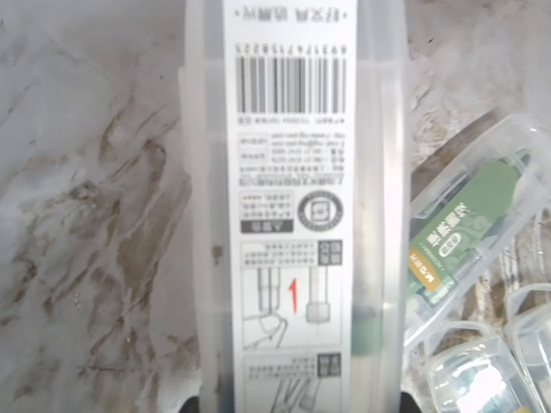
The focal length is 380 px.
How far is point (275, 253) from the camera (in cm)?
6.6
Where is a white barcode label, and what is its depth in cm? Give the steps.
Position in the image: (282, 83)
Endpoints: (236, 80), (346, 80)
Apparent size = 346 - 236 = 110 px
Actual size ≈ 1.9 cm
Depth = focal length * actual size / apparent size = 380 * 1.9 / 110 = 6.6 cm
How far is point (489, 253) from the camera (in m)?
0.18
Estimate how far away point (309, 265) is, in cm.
6.7
